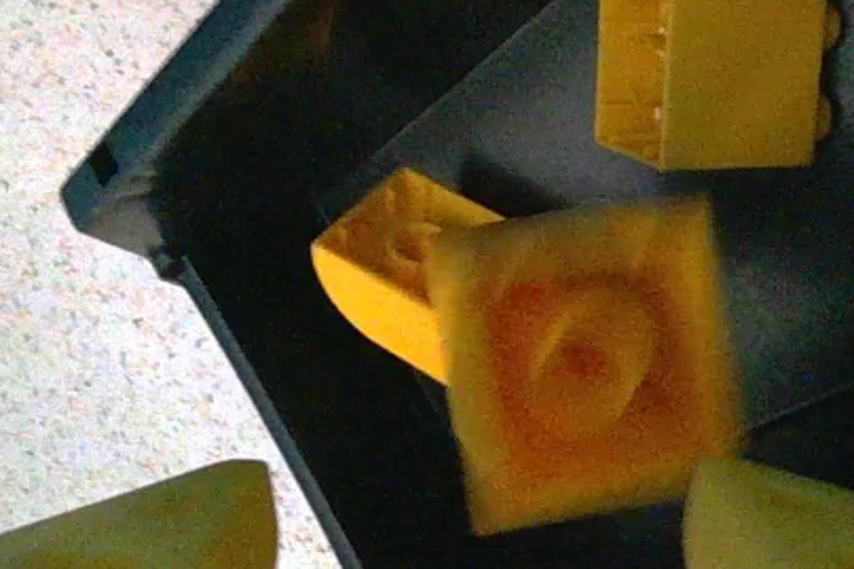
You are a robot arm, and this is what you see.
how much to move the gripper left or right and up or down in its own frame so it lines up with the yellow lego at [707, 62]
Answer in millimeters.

To line the gripper up with the yellow lego at [707, 62] in its own frame, it should move 39 millimeters to the right and 30 millimeters up.

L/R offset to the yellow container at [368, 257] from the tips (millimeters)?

Roughly 22 millimeters to the left for the yellow container at [368, 257].

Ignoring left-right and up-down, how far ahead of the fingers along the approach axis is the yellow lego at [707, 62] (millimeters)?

Around 68 millimeters to go.

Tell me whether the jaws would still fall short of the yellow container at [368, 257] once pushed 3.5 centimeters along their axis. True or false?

True

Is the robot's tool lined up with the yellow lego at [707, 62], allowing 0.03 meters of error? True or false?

False

